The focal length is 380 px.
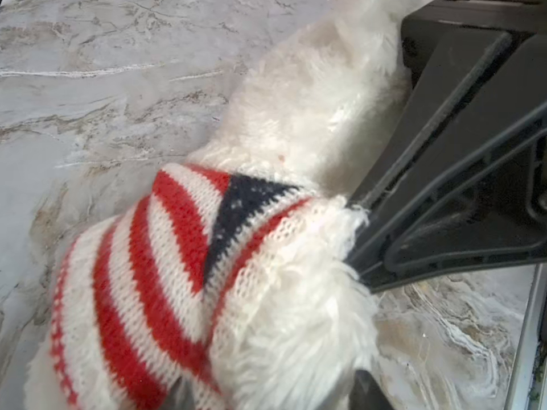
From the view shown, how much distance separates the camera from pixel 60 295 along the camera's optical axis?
0.12 m

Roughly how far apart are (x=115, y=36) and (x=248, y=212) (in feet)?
1.58

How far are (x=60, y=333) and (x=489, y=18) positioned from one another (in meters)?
0.16

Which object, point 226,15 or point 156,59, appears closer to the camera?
point 156,59

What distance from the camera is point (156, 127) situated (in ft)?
1.35

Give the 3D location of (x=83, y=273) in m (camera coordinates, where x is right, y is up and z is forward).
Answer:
(-0.059, -0.020, 0.121)

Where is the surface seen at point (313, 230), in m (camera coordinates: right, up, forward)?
(0.010, -0.006, 0.097)

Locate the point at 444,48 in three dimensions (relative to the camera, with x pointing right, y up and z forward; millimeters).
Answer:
(54, 47, 119)

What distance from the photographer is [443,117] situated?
0.359 ft

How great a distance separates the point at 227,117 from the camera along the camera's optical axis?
0.15 meters

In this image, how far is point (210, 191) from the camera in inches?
4.83

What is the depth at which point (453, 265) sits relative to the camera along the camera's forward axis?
119 millimetres

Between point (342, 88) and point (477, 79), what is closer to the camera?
point (477, 79)

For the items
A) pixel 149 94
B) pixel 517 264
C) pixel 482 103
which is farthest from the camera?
pixel 149 94

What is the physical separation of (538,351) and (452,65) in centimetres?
29.4

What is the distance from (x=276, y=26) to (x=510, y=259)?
19.34 inches

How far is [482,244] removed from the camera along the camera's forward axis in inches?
4.69

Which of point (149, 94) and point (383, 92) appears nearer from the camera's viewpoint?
point (383, 92)

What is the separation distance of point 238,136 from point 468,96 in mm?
77

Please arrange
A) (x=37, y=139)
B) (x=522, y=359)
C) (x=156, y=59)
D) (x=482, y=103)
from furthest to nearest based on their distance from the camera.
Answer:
(x=156, y=59), (x=37, y=139), (x=522, y=359), (x=482, y=103)

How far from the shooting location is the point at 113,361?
10.5 centimetres

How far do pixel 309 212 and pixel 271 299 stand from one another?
23 millimetres

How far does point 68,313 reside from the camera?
11.5 centimetres
